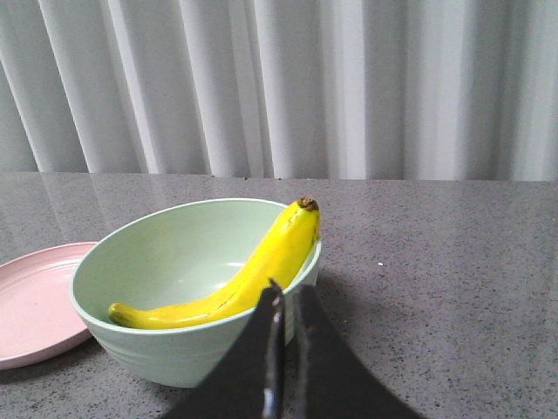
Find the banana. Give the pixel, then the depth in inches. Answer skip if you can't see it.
(245, 283), 13.4 inches
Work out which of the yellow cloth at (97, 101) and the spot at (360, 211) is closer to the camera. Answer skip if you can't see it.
skip
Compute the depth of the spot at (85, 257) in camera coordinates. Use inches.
~14.1 inches
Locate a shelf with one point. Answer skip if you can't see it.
skip
